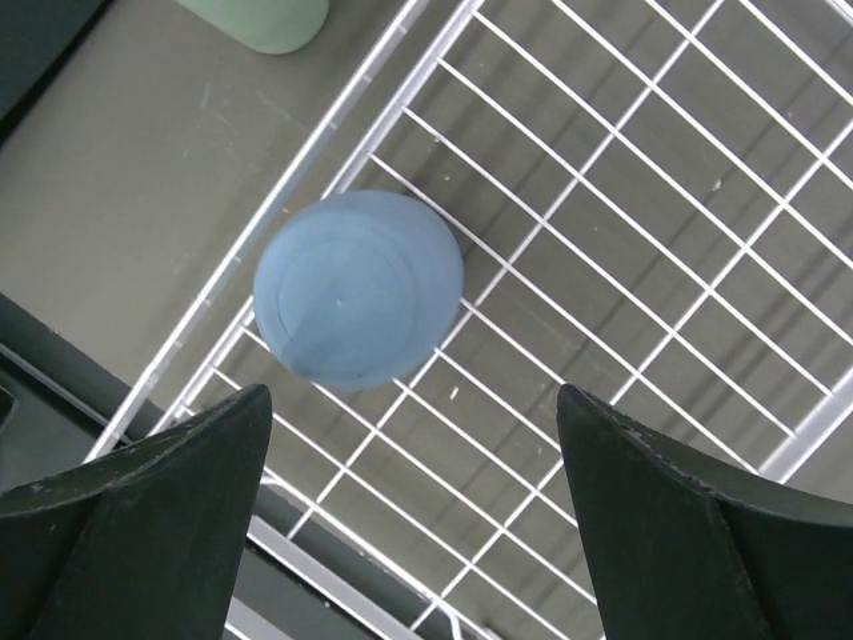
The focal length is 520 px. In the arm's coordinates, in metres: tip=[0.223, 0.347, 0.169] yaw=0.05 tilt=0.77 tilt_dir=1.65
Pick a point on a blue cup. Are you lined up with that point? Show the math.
Blue cup: pixel (360, 276)
Where the gripper would land if lowered straight down: (424, 333)
Gap right in the image ~ -0.015 m
Gap up in the image ~ 0.034 m
Image right, in the arm's axes = (cos(yaw), sin(yaw)) = (cos(0.05), sin(0.05)) = (0.999, 0.050)
Image up, in the arm's axes = (-sin(yaw), cos(yaw)) = (-0.050, 0.999)
Move = gap right * image right + gap up * image up = -0.015 * (0.999, 0.050) + 0.034 * (-0.050, 0.999) = (-0.017, 0.033) m
Target = tip + move = (0.223, 0.347) + (-0.017, 0.033) = (0.206, 0.380) m
Distance to move = sqrt((-0.017)**2 + 0.033**2) = 0.037 m
Lined up (within 0.02 m)? 0.037 >= 0.02, so no
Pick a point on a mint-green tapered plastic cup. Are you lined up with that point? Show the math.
Mint-green tapered plastic cup: pixel (268, 26)
Where the gripper would land if lowered straight down: (424, 333)
Gap right in the image ~ -0.073 m
Gap up in the image ~ 0.148 m
Image right, in the arm's axes = (cos(yaw), sin(yaw)) = (cos(0.05), sin(0.05)) = (0.999, 0.050)
Image up, in the arm's axes = (-sin(yaw), cos(yaw)) = (-0.050, 0.999)
Move = gap right * image right + gap up * image up = -0.073 * (0.999, 0.050) + 0.148 * (-0.050, 0.999) = (-0.080, 0.144) m
Target = tip + move = (0.223, 0.347) + (-0.080, 0.144) = (0.143, 0.491) m
Distance to move = sqrt((-0.080)**2 + 0.144**2) = 0.165 m
Lined up (within 0.02 m)? 0.165 >= 0.02, so no
